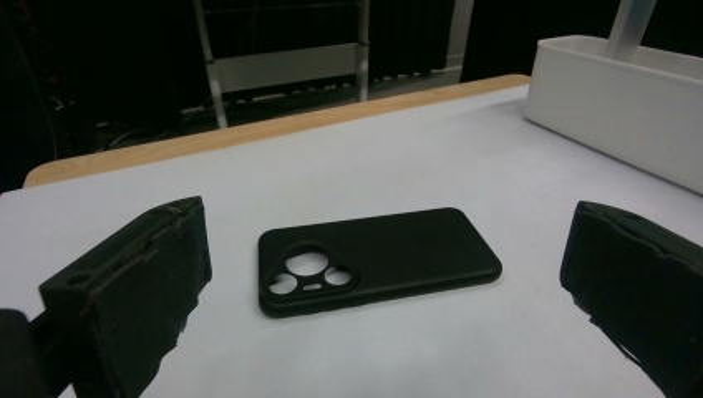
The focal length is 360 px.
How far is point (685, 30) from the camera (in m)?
0.861
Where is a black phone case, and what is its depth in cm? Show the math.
Pixel: (377, 257)
Edge pixels: (260, 276), (486, 243)
Apparent size = √((486 − 260)² + (276 − 243)²) = 228 px
Real size ≈ 16.1 cm
Depth = focal length × real size ÷ apparent size = 360 × 16.1 ÷ 228 = 25.4 cm
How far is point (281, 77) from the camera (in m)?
1.755
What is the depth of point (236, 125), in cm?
192.6
